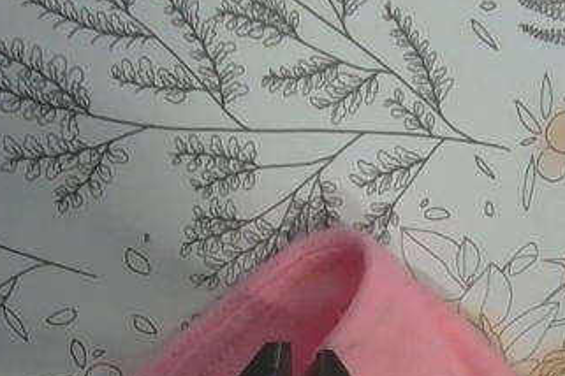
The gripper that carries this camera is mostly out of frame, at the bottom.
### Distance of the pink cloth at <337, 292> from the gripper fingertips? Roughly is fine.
The pink cloth at <337, 292> is 2 centimetres away.

